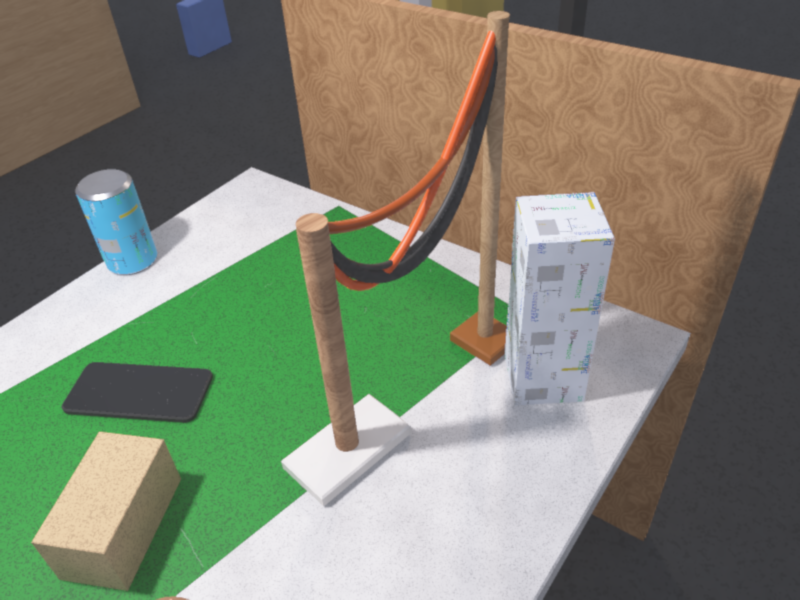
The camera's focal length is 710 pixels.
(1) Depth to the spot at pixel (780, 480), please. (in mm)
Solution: 1352
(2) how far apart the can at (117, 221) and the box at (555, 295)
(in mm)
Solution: 542
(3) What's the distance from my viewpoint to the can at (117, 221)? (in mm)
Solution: 858
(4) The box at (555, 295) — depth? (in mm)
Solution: 623
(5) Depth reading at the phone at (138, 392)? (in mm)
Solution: 749
